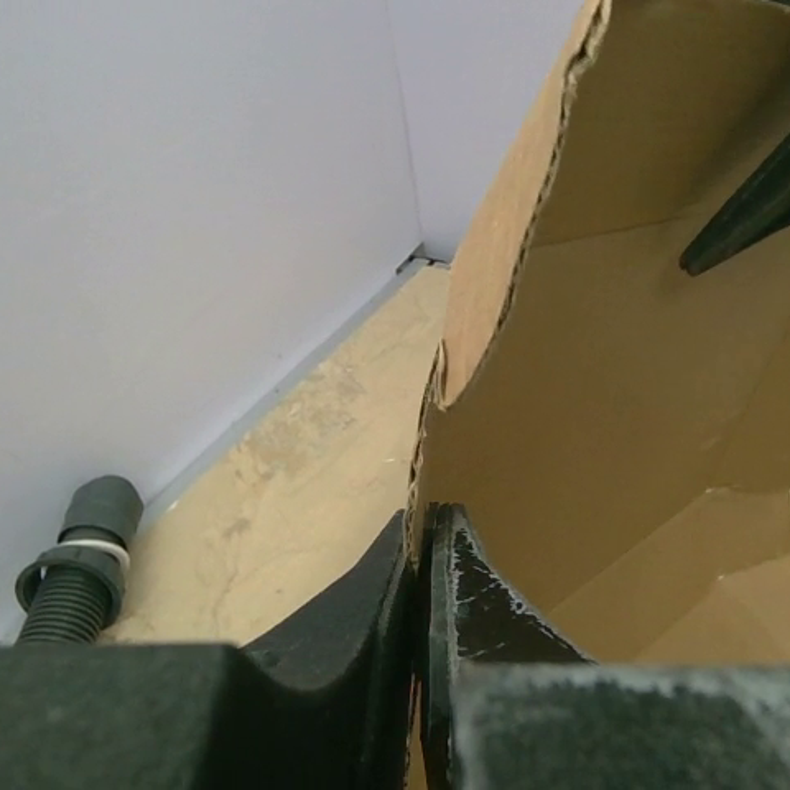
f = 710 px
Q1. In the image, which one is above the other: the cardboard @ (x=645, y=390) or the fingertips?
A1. the cardboard @ (x=645, y=390)

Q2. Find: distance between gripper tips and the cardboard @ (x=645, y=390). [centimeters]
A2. 10.1

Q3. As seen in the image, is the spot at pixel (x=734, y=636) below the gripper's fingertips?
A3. yes

